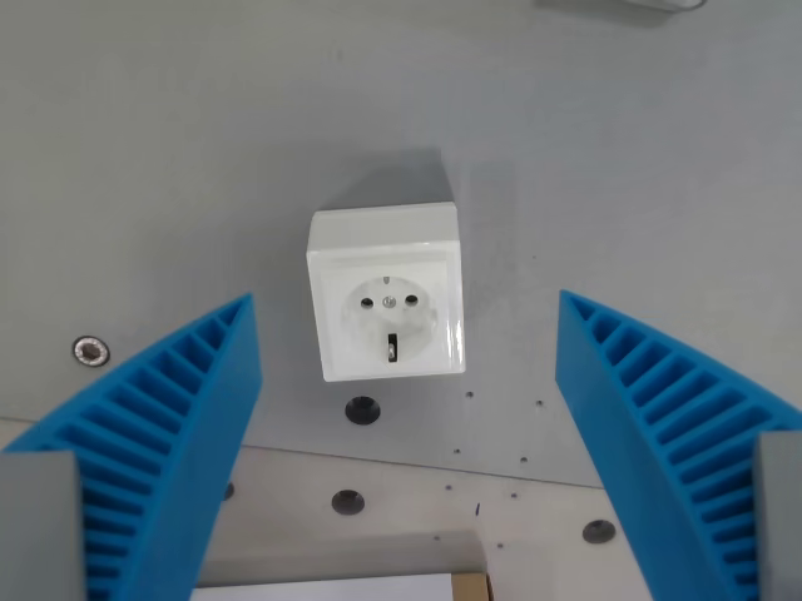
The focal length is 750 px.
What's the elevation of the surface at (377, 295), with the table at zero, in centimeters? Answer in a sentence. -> It's 3.1 centimeters up.
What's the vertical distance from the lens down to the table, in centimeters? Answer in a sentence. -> The camera is at 32.0 centimeters.
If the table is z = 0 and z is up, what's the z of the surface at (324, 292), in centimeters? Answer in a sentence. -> Its height is 4.6 centimeters.
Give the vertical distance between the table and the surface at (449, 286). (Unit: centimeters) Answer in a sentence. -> It's 4.5 centimeters up.
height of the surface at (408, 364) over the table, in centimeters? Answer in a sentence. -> It's 4.6 centimeters up.
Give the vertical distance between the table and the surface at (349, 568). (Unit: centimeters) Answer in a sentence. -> Its height is 0.0 centimeters.
